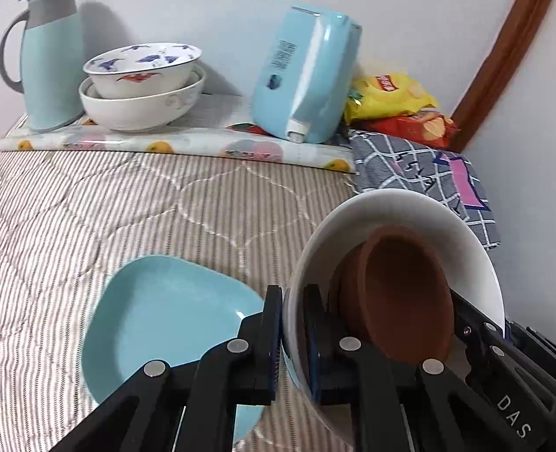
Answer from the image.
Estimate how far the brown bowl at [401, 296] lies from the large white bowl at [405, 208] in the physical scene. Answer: 0.045 m.
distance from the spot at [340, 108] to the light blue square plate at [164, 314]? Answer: 0.358 m.
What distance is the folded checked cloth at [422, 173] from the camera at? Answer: 0.359 m.
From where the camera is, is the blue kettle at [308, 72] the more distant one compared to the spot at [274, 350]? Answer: Yes.
